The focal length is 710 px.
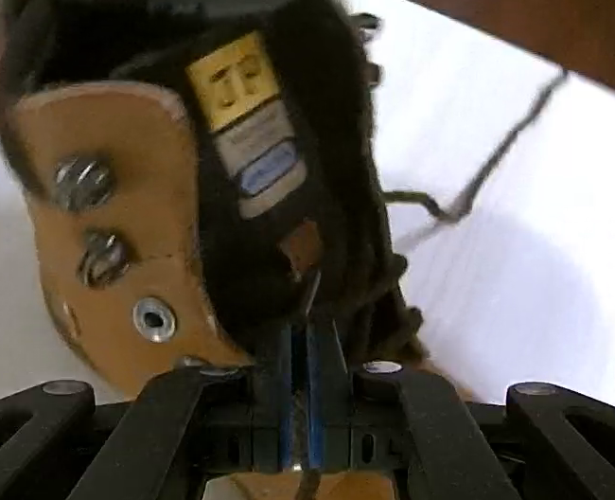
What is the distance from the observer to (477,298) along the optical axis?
36.2cm

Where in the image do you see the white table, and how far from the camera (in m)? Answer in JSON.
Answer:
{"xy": [556, 223], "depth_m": 0.404}

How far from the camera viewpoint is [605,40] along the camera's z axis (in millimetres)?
1743

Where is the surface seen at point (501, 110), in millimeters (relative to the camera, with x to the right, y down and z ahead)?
(133, -93, 464)

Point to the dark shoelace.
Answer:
(306,487)

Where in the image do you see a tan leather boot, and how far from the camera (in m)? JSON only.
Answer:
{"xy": [121, 203], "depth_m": 0.156}

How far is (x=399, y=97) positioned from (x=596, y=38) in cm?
153.8

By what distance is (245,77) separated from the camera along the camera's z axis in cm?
18.8

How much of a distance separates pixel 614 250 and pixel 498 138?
0.351 ft

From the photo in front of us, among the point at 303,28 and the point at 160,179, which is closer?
the point at 160,179

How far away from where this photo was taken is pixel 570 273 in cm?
38.1

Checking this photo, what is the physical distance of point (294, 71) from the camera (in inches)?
7.71

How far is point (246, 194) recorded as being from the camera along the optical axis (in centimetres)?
19.2

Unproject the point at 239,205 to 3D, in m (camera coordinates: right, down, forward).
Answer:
(-0.018, -0.012, 0.190)

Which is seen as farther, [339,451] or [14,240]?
[14,240]

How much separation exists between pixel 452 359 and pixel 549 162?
6.78 inches

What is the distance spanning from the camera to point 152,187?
15.4cm

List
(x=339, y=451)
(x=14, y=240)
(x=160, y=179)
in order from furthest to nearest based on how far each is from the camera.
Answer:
1. (x=14, y=240)
2. (x=160, y=179)
3. (x=339, y=451)

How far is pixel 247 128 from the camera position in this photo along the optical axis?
0.190 m

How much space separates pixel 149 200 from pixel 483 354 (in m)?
0.231
